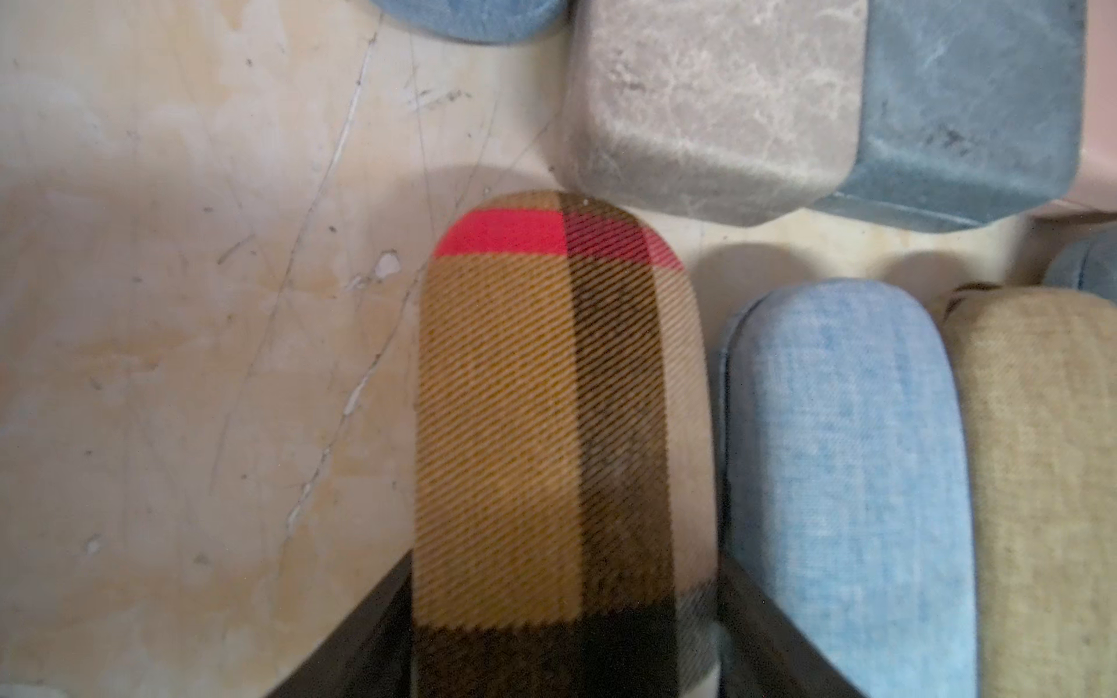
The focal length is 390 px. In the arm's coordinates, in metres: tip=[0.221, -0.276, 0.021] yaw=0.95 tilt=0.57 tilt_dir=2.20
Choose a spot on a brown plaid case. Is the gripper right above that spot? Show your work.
Brown plaid case: pixel (568, 539)
Where the gripper would land: (564, 567)
Offset right in the image: about -0.005 m
Offset up in the image: about 0.017 m
Image right, in the arm's axes = (cos(yaw), sin(yaw)) = (cos(0.95), sin(0.95)) = (0.582, 0.813)
Image up, in the arm's axes = (-sin(yaw), cos(yaw)) = (-0.813, 0.582)
Move = offset right * image right + offset up * image up = -0.005 * (0.582, 0.813) + 0.017 * (-0.813, 0.582) = (-0.017, 0.006) m
Goal = tip + move = (0.221, -0.276) + (-0.017, 0.006) = (0.204, -0.270) m
Distance to move = sqrt((-0.017)^2 + 0.006^2) = 0.018 m
Lined up (within 0.02 m)? 0.018 < 0.02, so yes
